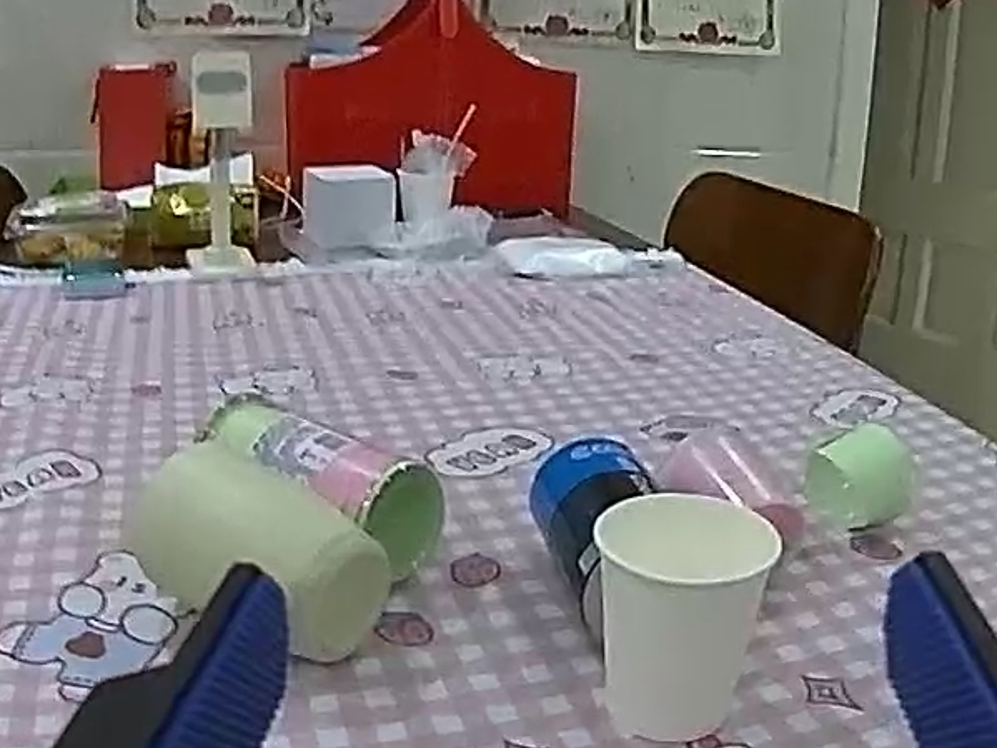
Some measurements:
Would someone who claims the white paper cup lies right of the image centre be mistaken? no
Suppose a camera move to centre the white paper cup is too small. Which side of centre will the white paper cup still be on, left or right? right
